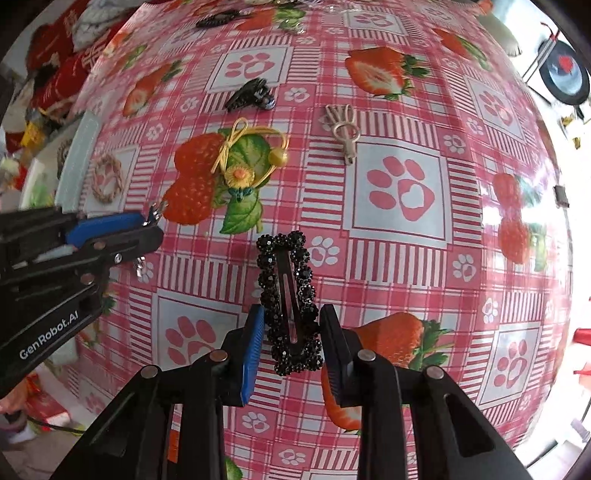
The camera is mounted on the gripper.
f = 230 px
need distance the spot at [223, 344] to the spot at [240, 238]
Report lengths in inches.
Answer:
2.9 inches
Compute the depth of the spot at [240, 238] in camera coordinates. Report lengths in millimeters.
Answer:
144 millimeters
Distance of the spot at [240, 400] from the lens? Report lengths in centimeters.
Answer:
6.1 centimeters
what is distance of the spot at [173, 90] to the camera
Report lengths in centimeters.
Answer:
18.0 centimeters
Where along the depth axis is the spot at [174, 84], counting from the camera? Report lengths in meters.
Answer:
0.182 meters
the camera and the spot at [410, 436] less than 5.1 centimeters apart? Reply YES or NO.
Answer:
NO
